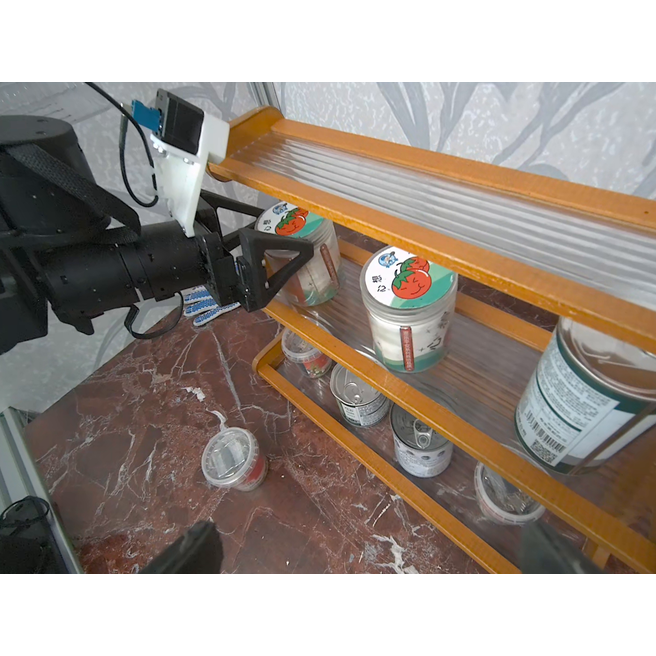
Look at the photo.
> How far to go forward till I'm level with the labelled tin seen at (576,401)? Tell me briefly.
Roughly 3.6 in.
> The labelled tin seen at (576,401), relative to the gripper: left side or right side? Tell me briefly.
Right, as far as I can tell.
